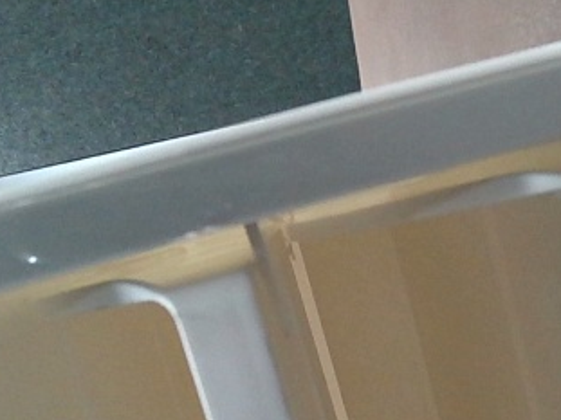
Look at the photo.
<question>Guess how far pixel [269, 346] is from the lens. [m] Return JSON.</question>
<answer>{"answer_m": 0.105}</answer>
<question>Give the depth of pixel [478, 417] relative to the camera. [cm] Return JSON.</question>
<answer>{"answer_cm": 16.1}</answer>
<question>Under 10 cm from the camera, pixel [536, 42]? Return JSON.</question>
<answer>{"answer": false}</answer>
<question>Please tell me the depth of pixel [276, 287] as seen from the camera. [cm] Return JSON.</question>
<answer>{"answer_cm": 11.0}</answer>
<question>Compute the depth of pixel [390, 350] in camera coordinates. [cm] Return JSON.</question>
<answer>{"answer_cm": 17.4}</answer>
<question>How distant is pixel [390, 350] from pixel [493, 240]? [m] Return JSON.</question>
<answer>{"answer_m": 0.047}</answer>
